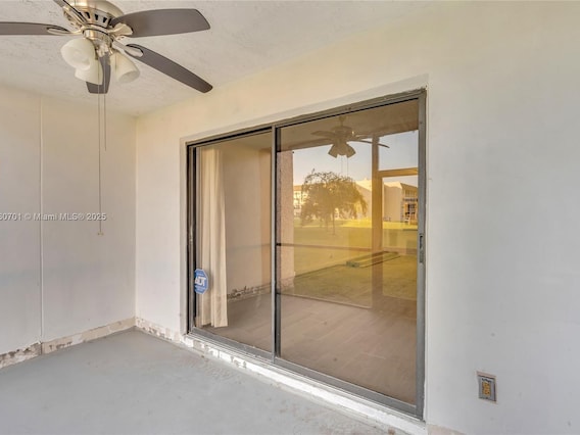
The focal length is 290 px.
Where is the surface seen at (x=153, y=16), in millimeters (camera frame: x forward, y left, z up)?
(1297, 590, 873)

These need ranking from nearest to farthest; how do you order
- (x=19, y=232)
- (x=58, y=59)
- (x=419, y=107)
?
(x=419, y=107) → (x=58, y=59) → (x=19, y=232)

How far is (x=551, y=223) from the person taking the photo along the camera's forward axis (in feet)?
4.43

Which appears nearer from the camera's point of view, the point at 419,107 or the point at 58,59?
the point at 419,107

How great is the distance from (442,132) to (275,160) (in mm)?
1352

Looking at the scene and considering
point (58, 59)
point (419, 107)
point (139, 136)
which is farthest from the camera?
point (139, 136)

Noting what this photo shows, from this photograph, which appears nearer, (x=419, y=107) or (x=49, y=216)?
(x=419, y=107)

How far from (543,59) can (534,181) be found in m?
0.59

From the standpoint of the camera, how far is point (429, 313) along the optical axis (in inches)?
66.3

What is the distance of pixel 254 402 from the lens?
2.16 metres

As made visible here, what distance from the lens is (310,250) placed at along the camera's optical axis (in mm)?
3317

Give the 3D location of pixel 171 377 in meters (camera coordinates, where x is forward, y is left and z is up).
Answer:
(2.51, 1.00, -1.35)

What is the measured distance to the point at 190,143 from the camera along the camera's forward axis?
3.15 metres

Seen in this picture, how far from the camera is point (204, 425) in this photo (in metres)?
1.93

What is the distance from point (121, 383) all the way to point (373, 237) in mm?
2558

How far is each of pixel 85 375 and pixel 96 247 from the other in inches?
52.4

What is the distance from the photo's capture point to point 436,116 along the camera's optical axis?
164cm

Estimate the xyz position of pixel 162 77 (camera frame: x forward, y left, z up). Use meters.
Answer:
(2.51, 1.07, 1.18)

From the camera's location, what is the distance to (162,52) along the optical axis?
7.03ft

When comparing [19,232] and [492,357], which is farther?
[19,232]

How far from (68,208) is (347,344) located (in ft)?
10.3

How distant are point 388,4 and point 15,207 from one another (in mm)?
3472

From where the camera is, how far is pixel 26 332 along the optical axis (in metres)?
2.86
